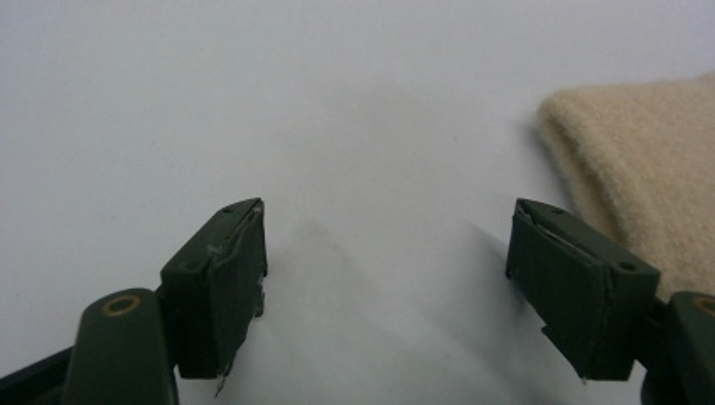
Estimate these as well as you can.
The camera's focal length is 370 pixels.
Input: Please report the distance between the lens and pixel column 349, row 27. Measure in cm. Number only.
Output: 16.0
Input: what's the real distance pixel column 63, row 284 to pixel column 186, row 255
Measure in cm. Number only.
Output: 6.8
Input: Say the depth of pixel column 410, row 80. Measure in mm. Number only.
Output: 144
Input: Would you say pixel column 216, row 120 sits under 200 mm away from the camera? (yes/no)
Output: yes
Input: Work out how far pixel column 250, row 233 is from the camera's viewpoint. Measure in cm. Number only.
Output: 8.1
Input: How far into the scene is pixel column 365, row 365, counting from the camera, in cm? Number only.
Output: 9.4
